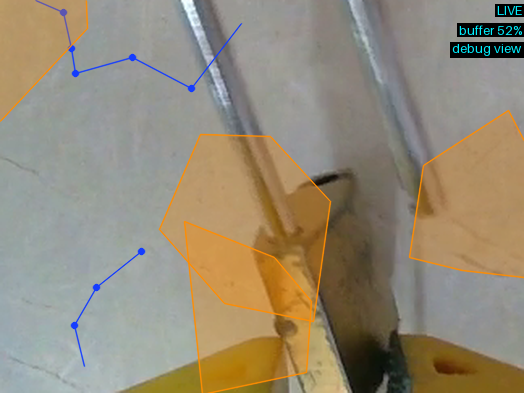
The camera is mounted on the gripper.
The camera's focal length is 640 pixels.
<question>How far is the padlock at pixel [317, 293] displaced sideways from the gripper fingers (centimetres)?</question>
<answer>0.3 cm left.</answer>
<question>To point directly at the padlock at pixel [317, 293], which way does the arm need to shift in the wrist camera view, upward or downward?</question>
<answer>Up.</answer>
